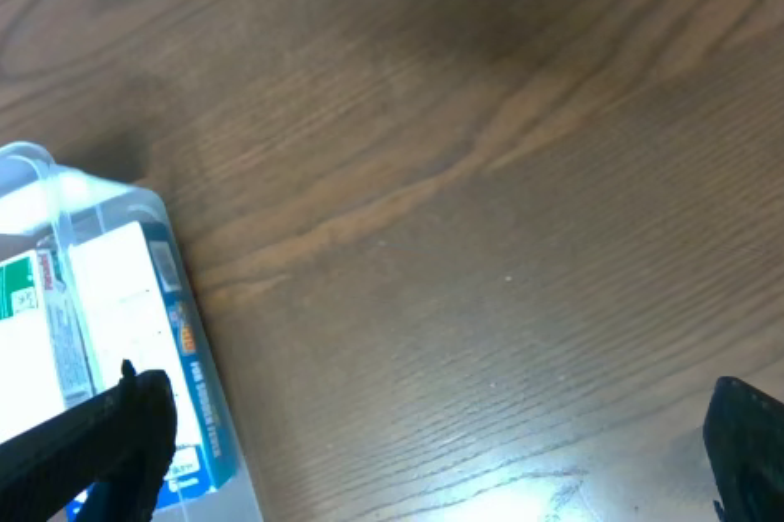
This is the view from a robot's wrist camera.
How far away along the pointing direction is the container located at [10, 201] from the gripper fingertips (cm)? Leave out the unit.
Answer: 22.0
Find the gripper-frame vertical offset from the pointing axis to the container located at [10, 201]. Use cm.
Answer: 5.0 down
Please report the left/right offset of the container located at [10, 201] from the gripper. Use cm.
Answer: 25.7 left
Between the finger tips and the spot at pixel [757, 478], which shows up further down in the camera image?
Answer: the spot at pixel [757, 478]
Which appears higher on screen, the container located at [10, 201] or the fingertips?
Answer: the container located at [10, 201]
